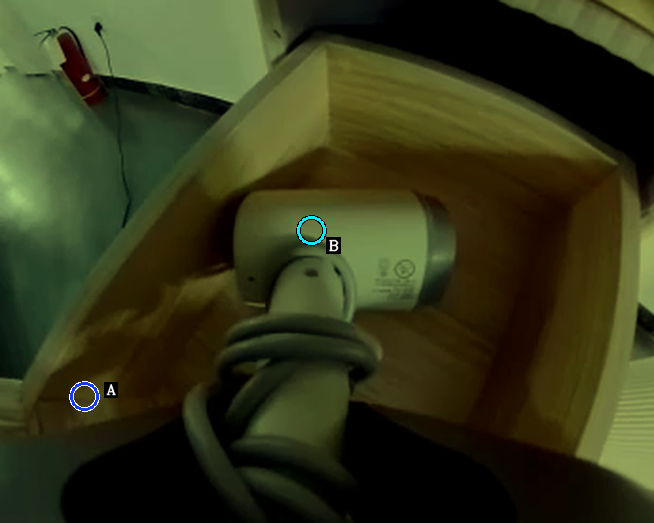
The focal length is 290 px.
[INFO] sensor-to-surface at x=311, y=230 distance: 5.6 inches.
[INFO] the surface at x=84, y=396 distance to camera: 4.5 inches.
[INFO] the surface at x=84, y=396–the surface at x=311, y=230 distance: 6.0 inches.
